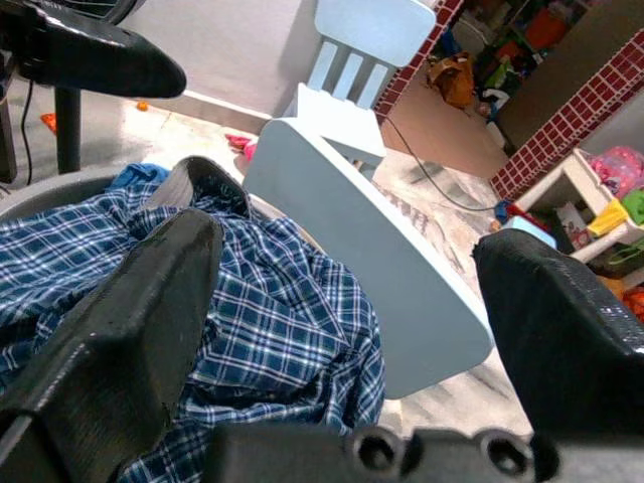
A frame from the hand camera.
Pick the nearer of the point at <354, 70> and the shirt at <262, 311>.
It's the shirt at <262, 311>.
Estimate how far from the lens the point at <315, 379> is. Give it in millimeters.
It's about 293 millimetres away.
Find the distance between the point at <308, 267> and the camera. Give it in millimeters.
Estimated at 340 millimetres.
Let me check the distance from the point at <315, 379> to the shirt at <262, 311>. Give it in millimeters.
That's roughly 64 millimetres.
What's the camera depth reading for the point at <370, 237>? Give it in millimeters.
It's about 451 millimetres away.
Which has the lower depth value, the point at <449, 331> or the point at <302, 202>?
The point at <449, 331> is closer to the camera.
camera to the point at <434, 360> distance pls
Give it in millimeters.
It's roughly 442 millimetres from the lens.
